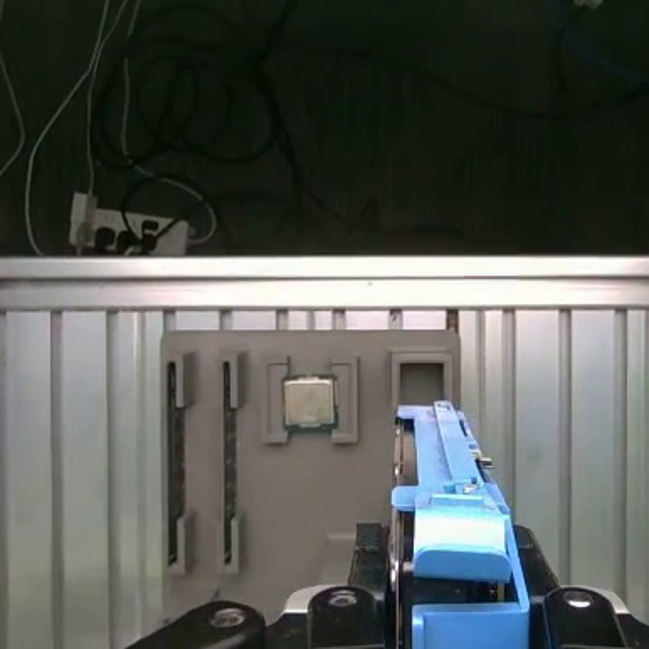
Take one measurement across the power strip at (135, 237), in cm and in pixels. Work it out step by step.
True size ≈ 23.1 cm
Edges: (70, 220), (186, 251)
Size in pixels = √((186 − 70)² + (251 − 220)²) = 120 px
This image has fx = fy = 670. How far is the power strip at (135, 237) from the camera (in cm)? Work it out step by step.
Depth = focal length × true size ÷ size in pixels = 670 × 23.1 ÷ 120 = 129.0 cm
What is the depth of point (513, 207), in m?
1.316
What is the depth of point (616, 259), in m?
0.471
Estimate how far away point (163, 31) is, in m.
1.308
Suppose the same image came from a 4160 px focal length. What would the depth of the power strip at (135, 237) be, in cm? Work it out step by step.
Depth = focal length × true size ÷ size in pixels = 4160 × 23.1 ÷ 120 = 800.8 cm
